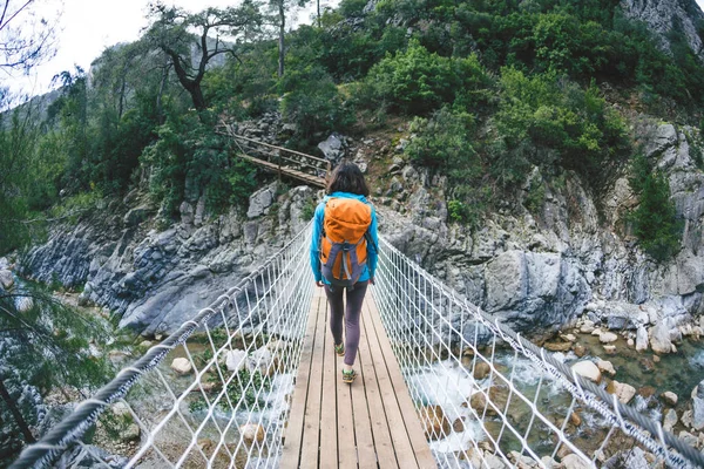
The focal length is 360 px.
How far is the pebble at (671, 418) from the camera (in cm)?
437.1
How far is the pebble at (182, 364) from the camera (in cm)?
510.0
